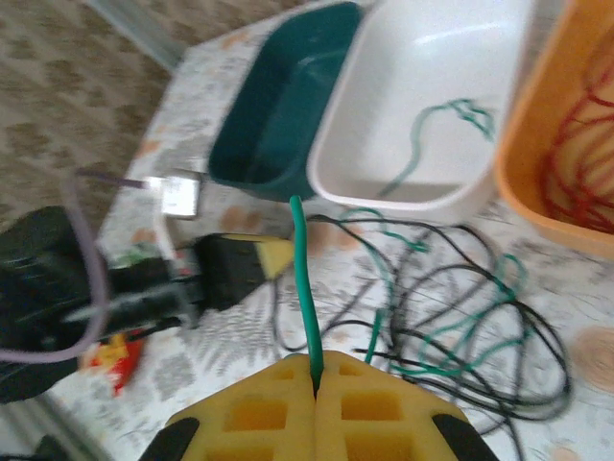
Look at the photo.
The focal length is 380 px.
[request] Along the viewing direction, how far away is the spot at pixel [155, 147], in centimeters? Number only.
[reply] 71.3
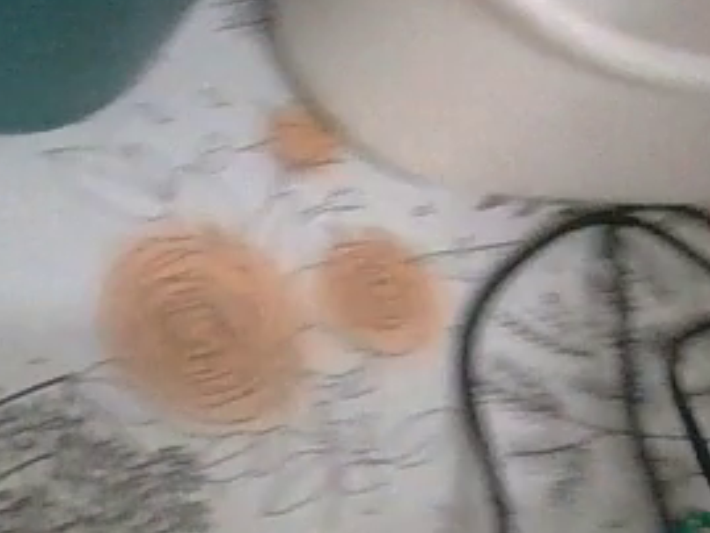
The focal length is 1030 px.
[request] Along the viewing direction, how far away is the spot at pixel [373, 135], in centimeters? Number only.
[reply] 21.9
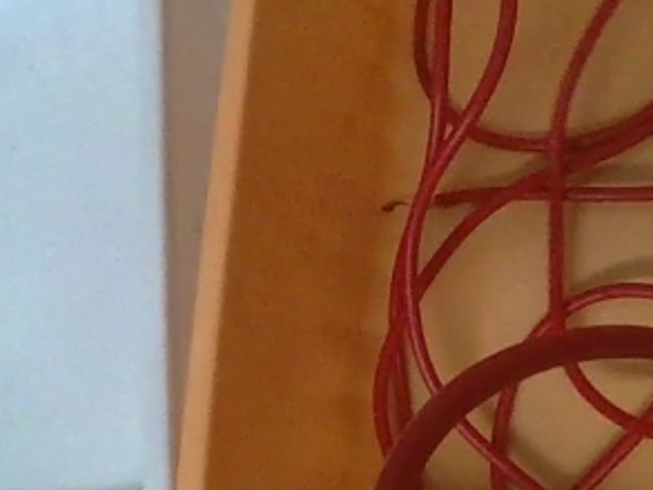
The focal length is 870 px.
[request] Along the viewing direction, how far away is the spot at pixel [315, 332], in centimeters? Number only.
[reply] 18.1
